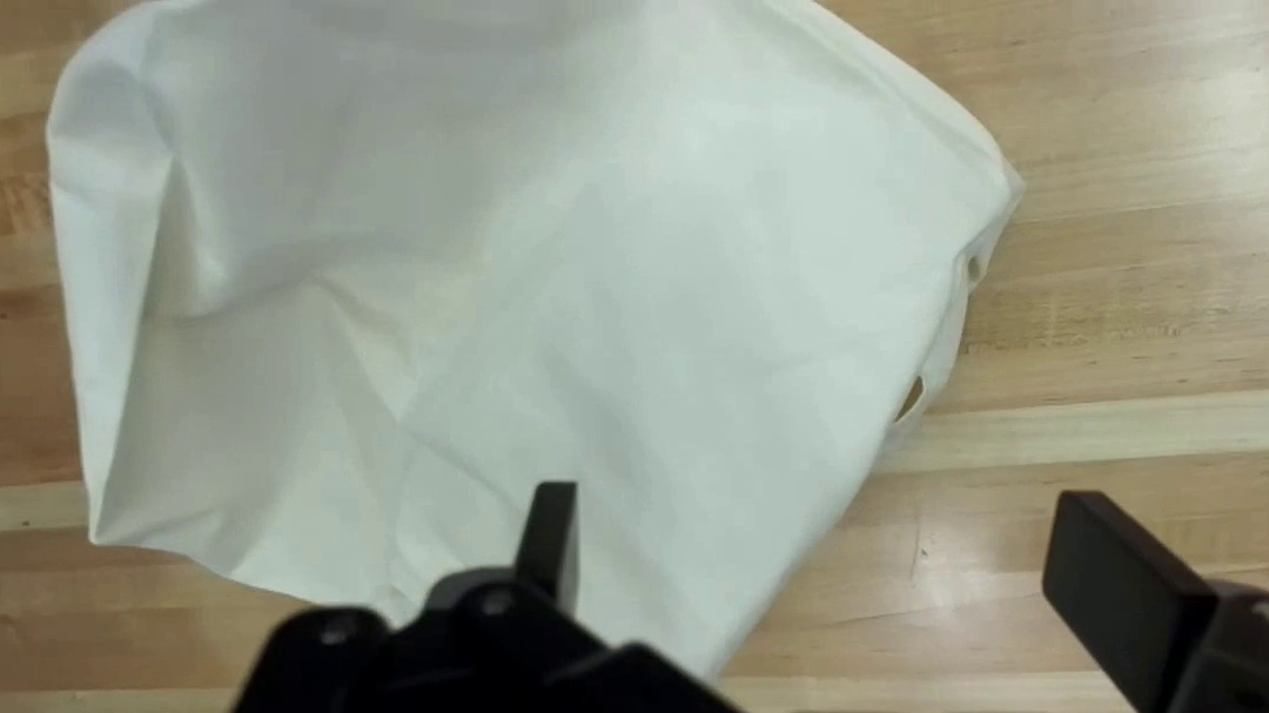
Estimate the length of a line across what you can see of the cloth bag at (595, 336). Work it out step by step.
Actual size ≈ 33.9 cm
Endpoints: (69, 336), (958, 336)
Size in pixels = 958 − 69 = 889 px
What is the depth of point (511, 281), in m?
0.366
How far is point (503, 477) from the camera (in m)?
0.314
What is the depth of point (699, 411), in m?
0.300
